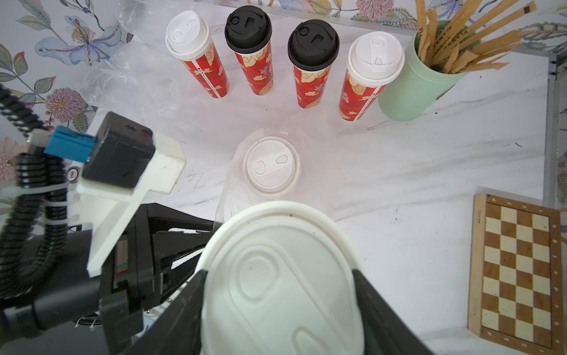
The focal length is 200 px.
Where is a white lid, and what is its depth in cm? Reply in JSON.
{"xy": [375, 59], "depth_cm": 31.2}
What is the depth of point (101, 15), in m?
0.589
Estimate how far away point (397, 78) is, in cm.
39.8
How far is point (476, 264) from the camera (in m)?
0.384
